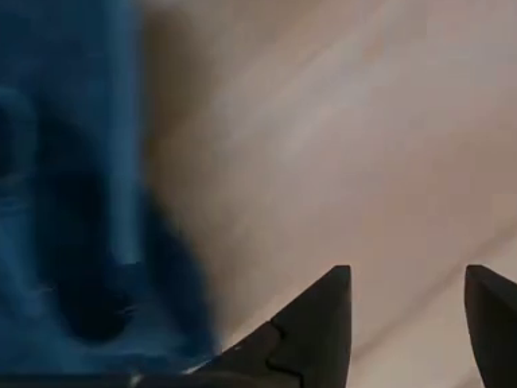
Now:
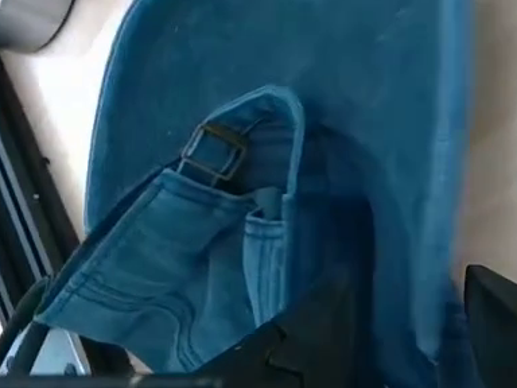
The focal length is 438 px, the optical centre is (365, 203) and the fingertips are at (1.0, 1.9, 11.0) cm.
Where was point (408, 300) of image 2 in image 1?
[107, 231]
